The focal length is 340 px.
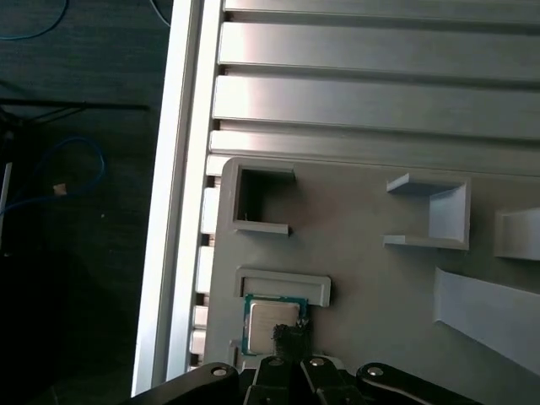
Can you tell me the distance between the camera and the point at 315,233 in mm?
215

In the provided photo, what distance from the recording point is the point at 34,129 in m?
1.15

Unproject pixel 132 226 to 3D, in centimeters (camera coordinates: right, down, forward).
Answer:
(-45.0, 6.4, 109.8)

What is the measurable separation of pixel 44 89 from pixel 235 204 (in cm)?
132.0

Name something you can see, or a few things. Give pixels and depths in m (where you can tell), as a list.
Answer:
- cpu (267, 323)
- grey fixture tray (371, 278): 0.210 m

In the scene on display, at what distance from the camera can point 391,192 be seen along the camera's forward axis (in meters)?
0.21

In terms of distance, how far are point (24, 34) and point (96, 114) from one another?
420 mm

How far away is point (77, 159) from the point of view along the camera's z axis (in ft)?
3.72

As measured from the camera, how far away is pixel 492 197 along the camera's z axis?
0.686ft

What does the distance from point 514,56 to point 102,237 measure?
1.15 metres

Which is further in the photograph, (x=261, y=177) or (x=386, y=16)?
(x=386, y=16)

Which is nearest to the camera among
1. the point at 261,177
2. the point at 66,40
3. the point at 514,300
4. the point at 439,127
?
the point at 514,300

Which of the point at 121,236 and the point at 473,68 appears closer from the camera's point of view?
the point at 473,68

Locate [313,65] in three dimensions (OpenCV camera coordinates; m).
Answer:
(0.031, -0.098, 0.230)

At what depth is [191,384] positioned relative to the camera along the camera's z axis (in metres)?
0.10

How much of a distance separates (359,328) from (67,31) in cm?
142.1

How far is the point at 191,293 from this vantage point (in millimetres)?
225

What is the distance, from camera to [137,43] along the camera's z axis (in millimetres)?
1148
